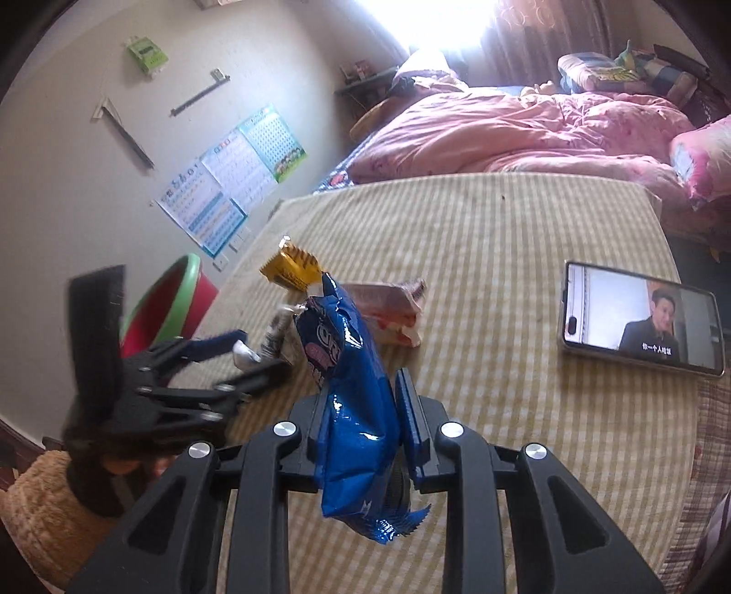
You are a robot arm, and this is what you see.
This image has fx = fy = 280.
Question: What distance is pixel x=147, y=248 from the camera at?
Answer: It's roughly 124.3 cm from the lens.

Question: Locate a blue snack bag and estimate the distance from the camera (cm).
Answer: x=347, y=347, 9.9 cm

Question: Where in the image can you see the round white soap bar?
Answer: No round white soap bar in view, so I can't say.

